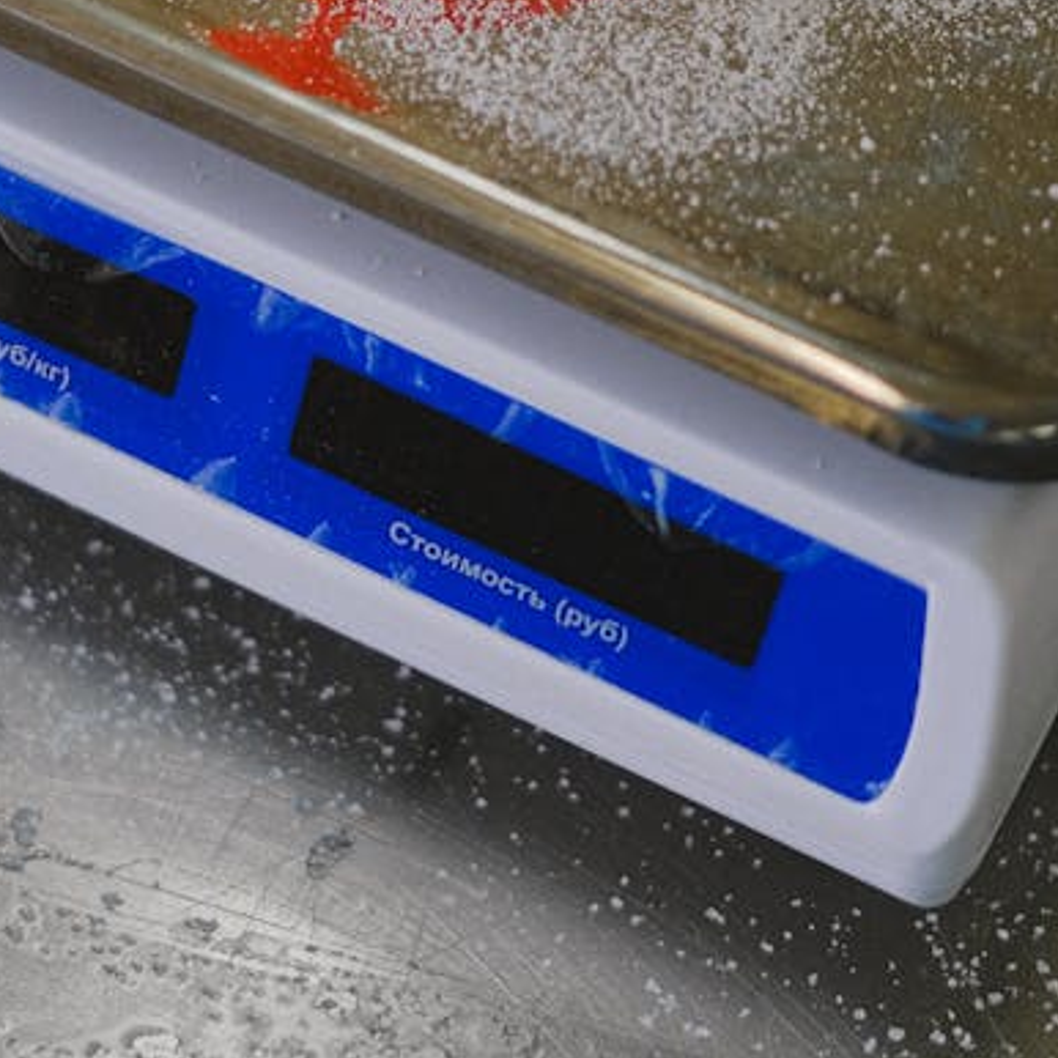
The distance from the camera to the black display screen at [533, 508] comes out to 67 cm.
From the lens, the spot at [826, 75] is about 65 cm away.
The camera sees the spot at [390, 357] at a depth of 67 cm.
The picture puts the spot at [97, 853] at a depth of 73 cm.
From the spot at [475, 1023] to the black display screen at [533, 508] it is 9 cm.
